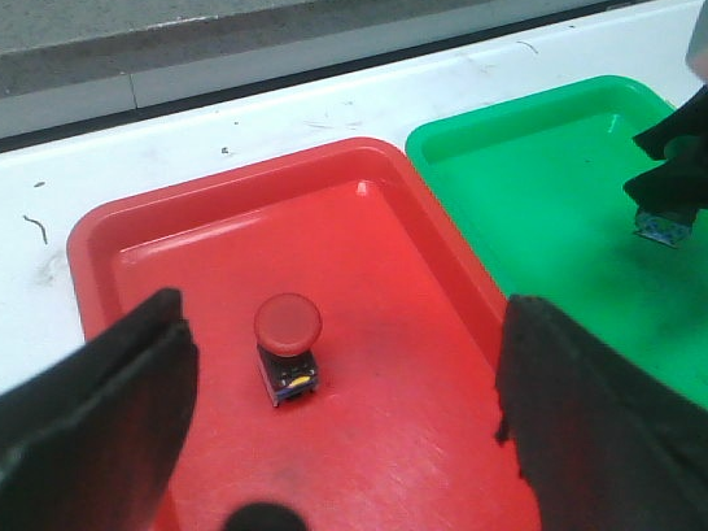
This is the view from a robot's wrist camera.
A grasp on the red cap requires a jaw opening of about 37 millimeters.
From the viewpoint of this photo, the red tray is 389 millimeters away.
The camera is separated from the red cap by 357 millimeters.
